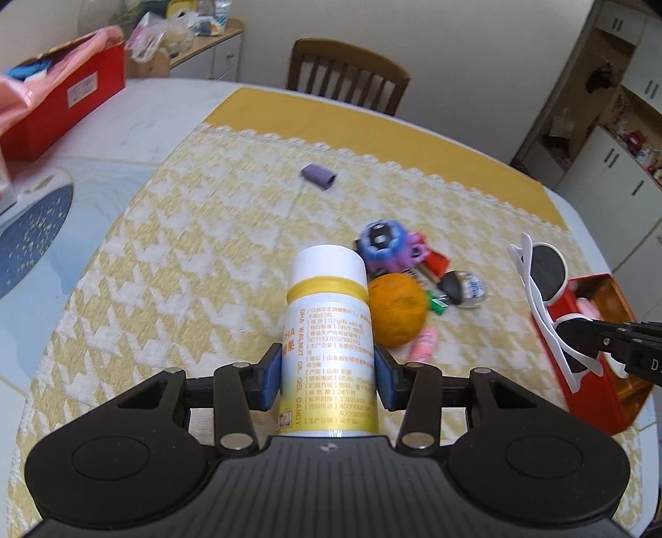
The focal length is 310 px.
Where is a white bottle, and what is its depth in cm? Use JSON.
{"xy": [329, 298], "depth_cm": 14.0}
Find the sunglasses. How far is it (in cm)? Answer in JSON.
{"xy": [546, 273], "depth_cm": 17.6}
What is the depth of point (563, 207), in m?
0.547
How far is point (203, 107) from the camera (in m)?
0.418
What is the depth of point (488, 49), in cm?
83.9
